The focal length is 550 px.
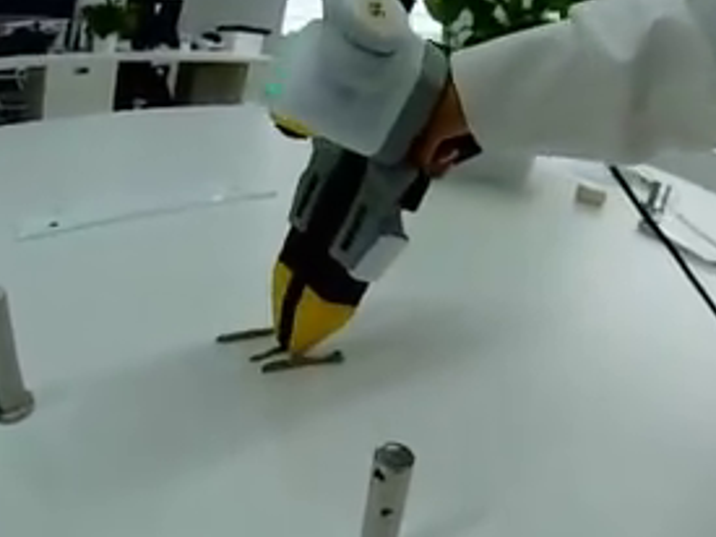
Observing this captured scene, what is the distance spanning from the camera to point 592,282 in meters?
0.535

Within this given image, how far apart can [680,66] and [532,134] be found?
85mm

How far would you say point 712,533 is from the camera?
0.219 m

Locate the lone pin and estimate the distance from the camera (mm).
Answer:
[378,512], 173 mm

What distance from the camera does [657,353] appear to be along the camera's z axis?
405 mm

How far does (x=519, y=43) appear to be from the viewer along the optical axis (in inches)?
10.21

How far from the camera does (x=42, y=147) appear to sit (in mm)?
724

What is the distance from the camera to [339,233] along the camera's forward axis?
0.296 meters

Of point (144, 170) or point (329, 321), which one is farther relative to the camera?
point (144, 170)

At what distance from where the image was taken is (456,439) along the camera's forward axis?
277 mm

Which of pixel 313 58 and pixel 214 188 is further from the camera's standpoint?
pixel 214 188

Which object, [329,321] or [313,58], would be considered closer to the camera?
[313,58]

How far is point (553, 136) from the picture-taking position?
0.265 metres

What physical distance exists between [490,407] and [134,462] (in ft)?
0.656

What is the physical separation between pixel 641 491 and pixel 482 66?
241 millimetres

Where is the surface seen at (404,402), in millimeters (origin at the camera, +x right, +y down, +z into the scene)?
(25, 75, 302)

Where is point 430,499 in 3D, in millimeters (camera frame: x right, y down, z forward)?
(31, 105, 235)

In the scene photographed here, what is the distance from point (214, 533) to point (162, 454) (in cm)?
5.3
